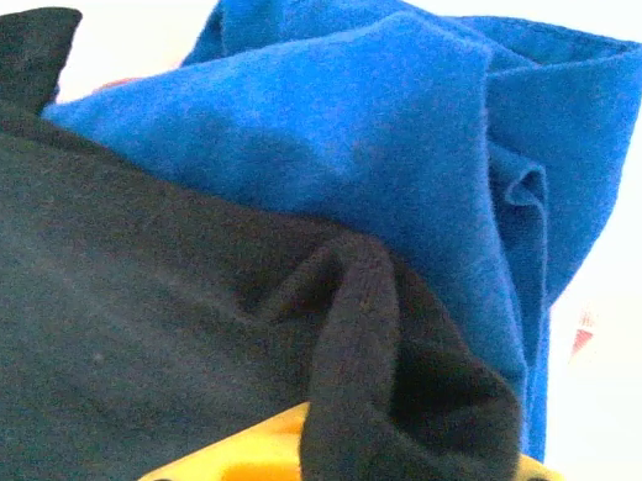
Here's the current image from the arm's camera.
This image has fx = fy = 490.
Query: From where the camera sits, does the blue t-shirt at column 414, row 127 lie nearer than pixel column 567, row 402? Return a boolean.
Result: True
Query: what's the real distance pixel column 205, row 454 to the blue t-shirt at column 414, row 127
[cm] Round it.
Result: 6 cm.
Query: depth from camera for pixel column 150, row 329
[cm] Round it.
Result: 11 cm.
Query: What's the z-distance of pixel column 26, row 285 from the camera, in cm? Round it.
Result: 12 cm.
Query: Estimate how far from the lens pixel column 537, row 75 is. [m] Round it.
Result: 0.09 m.
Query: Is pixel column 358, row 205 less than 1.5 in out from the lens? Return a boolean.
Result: False
